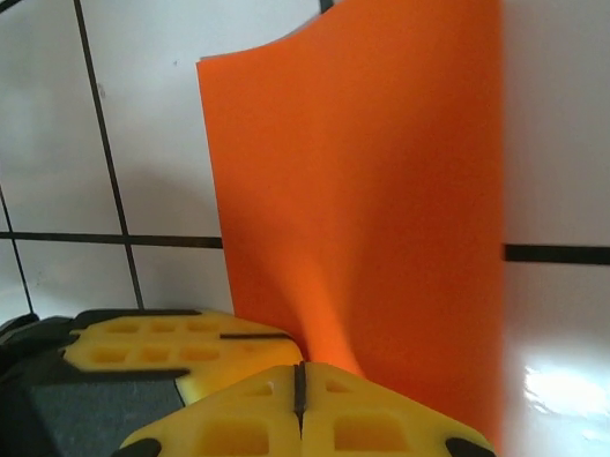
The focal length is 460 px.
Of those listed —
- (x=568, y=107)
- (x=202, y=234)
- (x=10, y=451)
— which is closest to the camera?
(x=568, y=107)

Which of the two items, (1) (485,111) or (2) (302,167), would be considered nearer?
(1) (485,111)

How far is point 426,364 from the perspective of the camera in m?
0.112

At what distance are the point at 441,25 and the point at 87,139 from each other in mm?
140

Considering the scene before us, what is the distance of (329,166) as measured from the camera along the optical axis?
0.114 m

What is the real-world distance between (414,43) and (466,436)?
74 mm

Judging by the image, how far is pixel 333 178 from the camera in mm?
115

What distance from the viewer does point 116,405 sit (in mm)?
104

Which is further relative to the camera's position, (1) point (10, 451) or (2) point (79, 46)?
(2) point (79, 46)

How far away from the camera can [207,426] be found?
7.0 cm

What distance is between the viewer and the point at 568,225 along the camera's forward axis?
0.092 m

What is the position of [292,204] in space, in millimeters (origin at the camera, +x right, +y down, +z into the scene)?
(-3, -7, 127)

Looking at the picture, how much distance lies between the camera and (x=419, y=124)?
98mm

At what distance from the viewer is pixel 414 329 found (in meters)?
0.111

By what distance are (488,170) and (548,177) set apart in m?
0.011

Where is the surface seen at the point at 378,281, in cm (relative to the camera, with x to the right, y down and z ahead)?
(1.8, 1.3, 11.3)

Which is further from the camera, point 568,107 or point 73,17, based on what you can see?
point 73,17

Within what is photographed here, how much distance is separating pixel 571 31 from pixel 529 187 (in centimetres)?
3.0

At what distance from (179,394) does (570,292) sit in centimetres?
8.8

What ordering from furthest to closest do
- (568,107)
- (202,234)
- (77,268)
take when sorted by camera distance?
(77,268)
(202,234)
(568,107)

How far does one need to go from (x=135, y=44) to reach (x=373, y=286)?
0.109m

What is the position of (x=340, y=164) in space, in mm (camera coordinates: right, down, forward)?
(9, -16, 112)

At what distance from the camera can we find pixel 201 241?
0.152 metres
